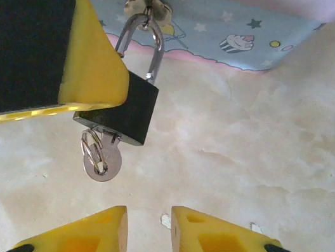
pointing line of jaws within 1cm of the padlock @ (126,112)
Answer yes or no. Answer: No.
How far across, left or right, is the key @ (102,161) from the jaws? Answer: Close to 1.9cm to the left.
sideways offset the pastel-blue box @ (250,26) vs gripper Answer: 4.8cm to the right to line up with the pastel-blue box @ (250,26).
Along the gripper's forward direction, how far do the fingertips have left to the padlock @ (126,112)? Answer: 2.6cm.
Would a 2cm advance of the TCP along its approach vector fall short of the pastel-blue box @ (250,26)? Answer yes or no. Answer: Yes.
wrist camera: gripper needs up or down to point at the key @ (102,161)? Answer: Nudge it up.
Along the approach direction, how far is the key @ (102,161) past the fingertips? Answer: Around 1.8cm to go.
